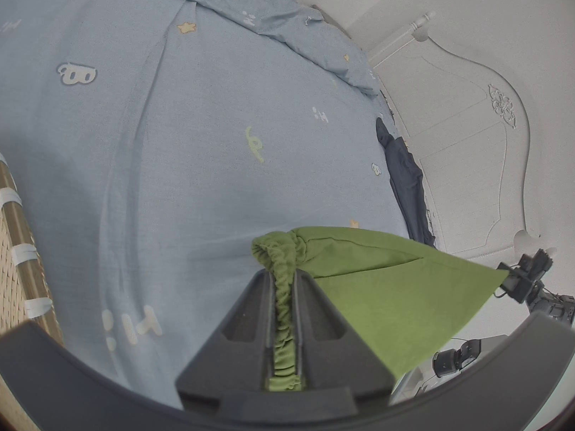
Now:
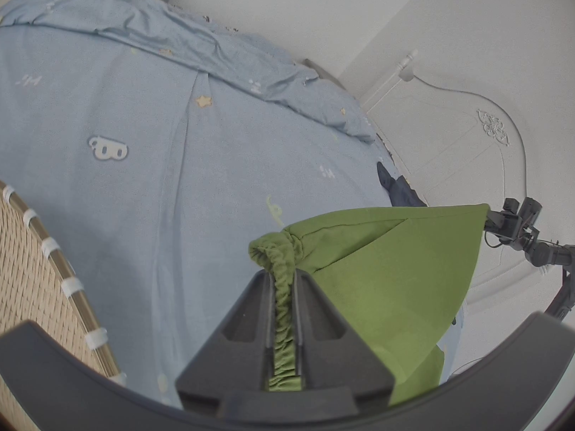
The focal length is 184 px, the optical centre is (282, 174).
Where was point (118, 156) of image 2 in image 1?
[85, 80]
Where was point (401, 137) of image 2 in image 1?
[405, 98]
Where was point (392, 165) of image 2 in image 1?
[392, 125]
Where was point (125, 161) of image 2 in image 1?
[92, 84]
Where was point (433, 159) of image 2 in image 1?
[436, 126]
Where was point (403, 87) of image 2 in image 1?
[415, 47]
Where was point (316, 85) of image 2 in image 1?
[320, 27]
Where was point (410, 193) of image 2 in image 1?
[406, 156]
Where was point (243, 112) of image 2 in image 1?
[230, 42]
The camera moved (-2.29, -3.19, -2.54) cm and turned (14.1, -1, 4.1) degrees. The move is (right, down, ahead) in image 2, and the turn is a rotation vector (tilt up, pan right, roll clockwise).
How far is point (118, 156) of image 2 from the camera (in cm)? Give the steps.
In image 1: (85, 80)
Lens distortion: too large to triangulate
Estimated depth ≈ 16.8 cm
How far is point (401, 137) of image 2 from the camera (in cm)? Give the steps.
In image 1: (405, 98)
Lens distortion: too large to triangulate
Estimated depth ≈ 98.4 cm
